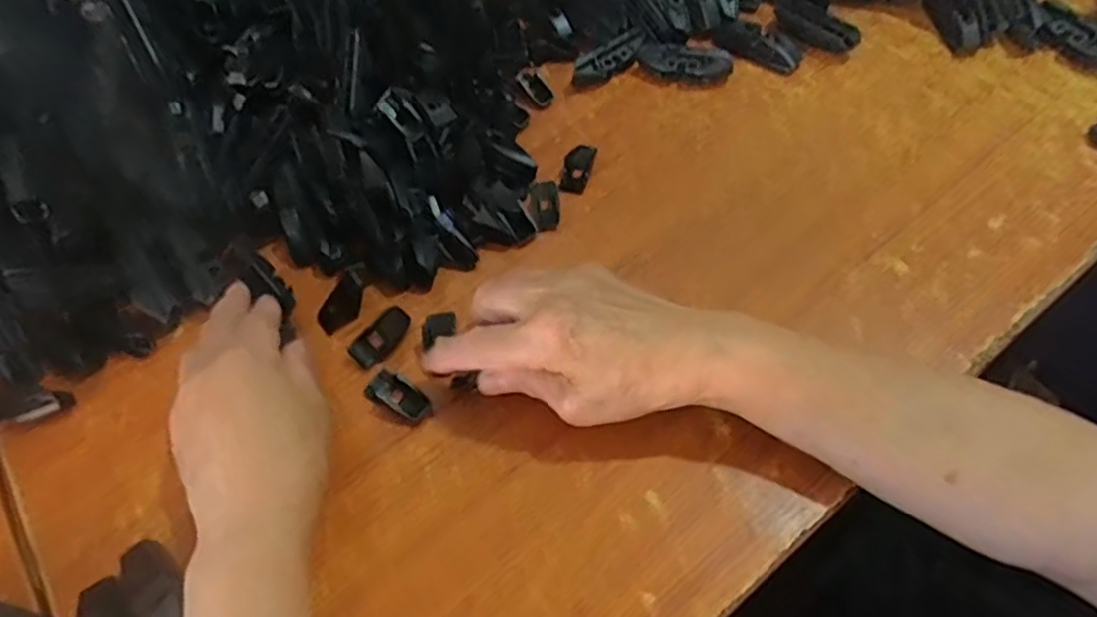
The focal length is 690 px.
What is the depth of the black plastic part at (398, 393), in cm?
39.9
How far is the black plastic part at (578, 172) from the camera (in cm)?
48.9
